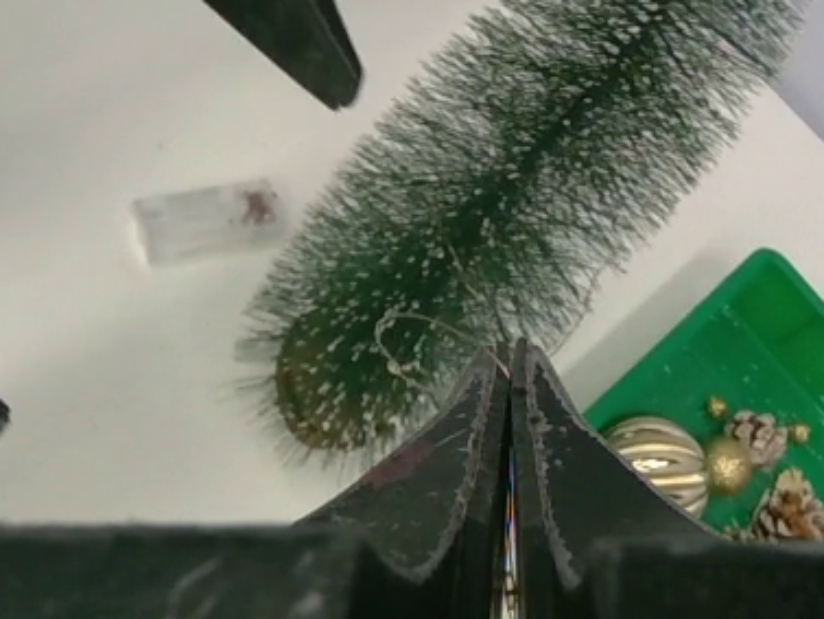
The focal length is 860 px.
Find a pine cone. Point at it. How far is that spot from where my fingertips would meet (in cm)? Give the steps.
Where the fingertips would meet: at (511, 362), depth ≈ 14.9 cm
Pine cone: at (755, 429), depth ≈ 55.0 cm
Ahead = object depth - fingertip depth = 55.0 - 14.9 = 40.1 cm
Right of the fingertips ≈ 14.6 cm
Down from the fingertips ≈ 9.8 cm
Straight-line distance = sqrt(ahead^2 + right^2 + down^2) = sqrt(40.1^2 + 14.6^2 + 9.8^2) = 43.8 cm
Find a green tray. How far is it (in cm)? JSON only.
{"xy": [763, 346], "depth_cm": 62.3}
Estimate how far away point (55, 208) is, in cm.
46.6
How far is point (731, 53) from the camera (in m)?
0.30
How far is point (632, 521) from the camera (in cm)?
7.6
